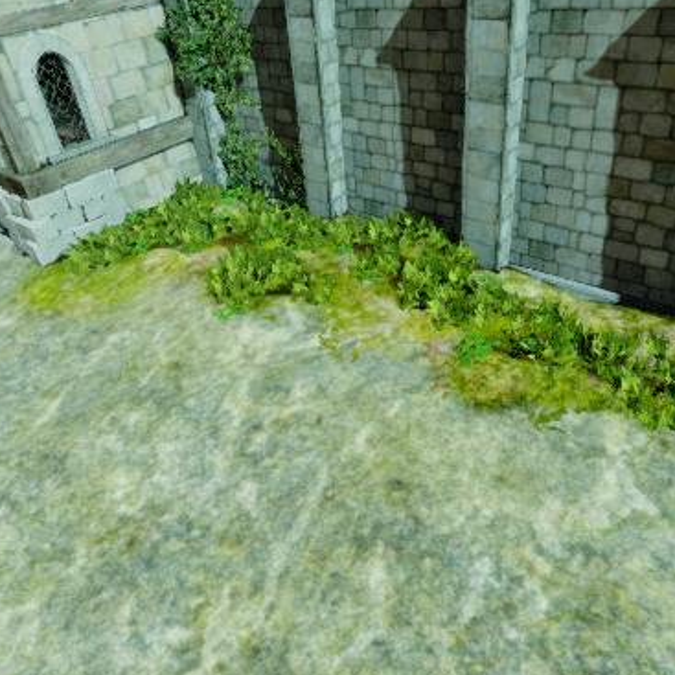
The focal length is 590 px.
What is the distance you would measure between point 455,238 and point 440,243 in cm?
36

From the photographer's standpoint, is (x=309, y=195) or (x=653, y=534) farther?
(x=309, y=195)

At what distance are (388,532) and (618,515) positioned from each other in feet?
7.40

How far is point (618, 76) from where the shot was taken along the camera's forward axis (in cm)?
750

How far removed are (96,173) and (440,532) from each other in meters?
10.1

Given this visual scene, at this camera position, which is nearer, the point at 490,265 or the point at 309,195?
the point at 490,265

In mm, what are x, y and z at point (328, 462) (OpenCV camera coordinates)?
(-92, 1394, 6976)

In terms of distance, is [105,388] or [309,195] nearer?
[105,388]

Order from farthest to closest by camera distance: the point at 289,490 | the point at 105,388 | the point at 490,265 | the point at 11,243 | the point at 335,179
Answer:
the point at 11,243, the point at 335,179, the point at 490,265, the point at 105,388, the point at 289,490

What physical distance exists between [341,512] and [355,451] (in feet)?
2.59

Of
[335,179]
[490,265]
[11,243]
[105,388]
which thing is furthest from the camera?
[11,243]

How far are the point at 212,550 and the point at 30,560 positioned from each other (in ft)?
6.85

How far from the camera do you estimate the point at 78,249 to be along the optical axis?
12152 mm

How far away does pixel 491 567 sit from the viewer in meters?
5.67

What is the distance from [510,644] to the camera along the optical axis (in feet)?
16.9

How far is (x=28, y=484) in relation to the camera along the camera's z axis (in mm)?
7740

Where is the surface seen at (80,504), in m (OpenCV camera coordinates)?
(-3.06, 1.94, 7.38)

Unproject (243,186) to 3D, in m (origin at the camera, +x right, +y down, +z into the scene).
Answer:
(-2.23, -3.67, 13.85)

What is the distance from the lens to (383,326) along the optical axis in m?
8.74

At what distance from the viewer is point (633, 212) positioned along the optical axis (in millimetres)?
8252

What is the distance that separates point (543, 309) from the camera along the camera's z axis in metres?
8.15

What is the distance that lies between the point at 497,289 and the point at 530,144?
7.64ft

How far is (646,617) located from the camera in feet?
17.0
